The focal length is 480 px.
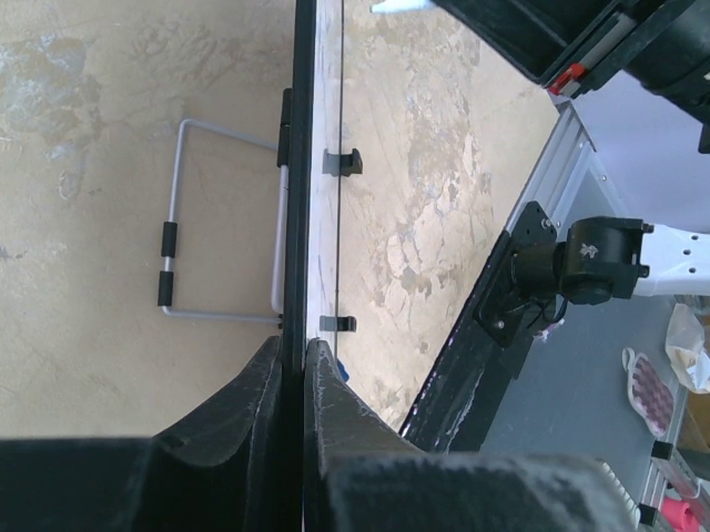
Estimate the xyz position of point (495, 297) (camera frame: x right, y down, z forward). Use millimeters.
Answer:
(169, 39, 591)

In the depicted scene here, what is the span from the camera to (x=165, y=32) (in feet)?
1.193

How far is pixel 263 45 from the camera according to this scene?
0.419 metres

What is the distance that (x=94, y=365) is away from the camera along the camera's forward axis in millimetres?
315

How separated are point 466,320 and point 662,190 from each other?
1.482ft

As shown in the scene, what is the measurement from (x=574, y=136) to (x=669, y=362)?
0.454 metres

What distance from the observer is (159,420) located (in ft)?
1.112

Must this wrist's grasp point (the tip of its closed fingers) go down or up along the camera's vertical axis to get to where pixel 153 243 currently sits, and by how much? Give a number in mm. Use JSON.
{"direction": "up", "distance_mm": 43}

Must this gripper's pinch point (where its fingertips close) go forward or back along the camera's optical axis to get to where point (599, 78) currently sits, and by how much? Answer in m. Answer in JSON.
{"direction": "forward", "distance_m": 0.111}

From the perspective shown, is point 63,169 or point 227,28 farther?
point 227,28

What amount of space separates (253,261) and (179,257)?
6.3cm

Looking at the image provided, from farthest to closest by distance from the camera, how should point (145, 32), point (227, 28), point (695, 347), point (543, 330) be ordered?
point (695, 347) > point (543, 330) > point (227, 28) > point (145, 32)

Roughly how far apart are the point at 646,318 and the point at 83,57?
0.897 m

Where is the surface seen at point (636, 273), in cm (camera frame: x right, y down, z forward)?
(27.4, 0.7, 48.2)

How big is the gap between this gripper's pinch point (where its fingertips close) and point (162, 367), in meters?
0.238

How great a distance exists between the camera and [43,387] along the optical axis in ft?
0.967

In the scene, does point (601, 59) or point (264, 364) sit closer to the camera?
point (264, 364)

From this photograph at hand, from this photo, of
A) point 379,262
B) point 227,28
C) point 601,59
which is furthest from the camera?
point 379,262

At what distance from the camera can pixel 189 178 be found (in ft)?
1.206

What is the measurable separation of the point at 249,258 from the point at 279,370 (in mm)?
294

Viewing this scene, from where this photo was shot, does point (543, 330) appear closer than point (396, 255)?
No

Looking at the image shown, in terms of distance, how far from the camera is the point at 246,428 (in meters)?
0.079

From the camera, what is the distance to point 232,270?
0.385m

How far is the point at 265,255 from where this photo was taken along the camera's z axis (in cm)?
40.6

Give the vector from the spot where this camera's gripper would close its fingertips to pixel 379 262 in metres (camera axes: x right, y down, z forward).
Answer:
(0.042, -0.029, 0.342)

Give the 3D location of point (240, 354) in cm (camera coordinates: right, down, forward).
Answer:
(-9.5, 7.2, 38.4)

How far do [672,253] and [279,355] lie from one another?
484mm
